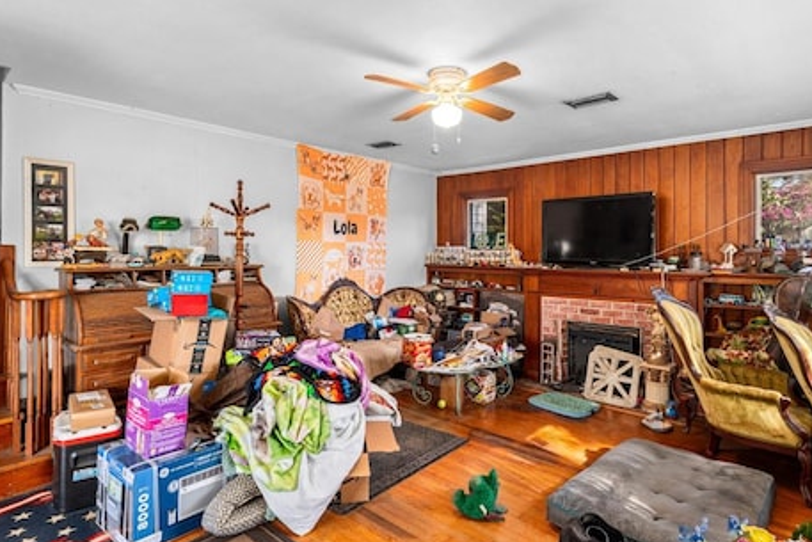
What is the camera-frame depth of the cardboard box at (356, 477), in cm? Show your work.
Edge pixels: (361, 453), (361, 503)
Real size across the view ≈ 28.2 cm
Size in pixels = 503 - 453 = 50 px
Focal length ≈ 460 px
Depth = focal length * real size / size in pixels = 460 * 28.2 / 50 = 259.4 cm
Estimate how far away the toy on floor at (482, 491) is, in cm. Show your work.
Edge pixels: (453, 507), (504, 507)
Real size across the view ≈ 27.2 cm
Size in pixels = 504 - 453 = 51 px
Depth = focal length * real size / size in pixels = 460 * 27.2 / 51 = 245.3 cm
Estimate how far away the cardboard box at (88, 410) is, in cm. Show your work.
Edge pixels: (65, 412), (115, 406)
Real size across the view ≈ 28.6 cm
Size in pixels = sqrt((115 - 65)^2 + (412 - 406)^2) = 50 px
Depth = focal length * real size / size in pixels = 460 * 28.6 / 50 = 263.1 cm
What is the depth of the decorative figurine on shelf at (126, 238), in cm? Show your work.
Edge pixels: (128, 217), (128, 254)
Real size across the view ≈ 30.0 cm
Size in pixels = 254 - 217 = 37 px
Depth = focal length * real size / size in pixels = 460 * 30.0 / 37 = 373.0 cm
